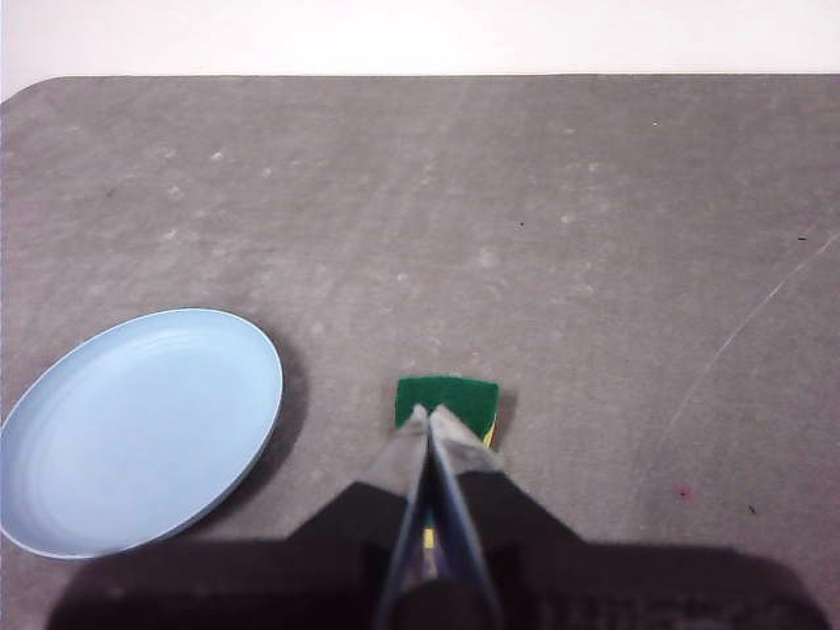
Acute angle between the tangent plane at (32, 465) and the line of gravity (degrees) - 66 degrees
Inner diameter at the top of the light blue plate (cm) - 18 cm
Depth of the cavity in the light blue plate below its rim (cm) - 2 cm
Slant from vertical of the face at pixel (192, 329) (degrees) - 49 degrees
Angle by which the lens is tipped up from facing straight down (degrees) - 44 degrees
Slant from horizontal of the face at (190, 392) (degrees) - 1 degree
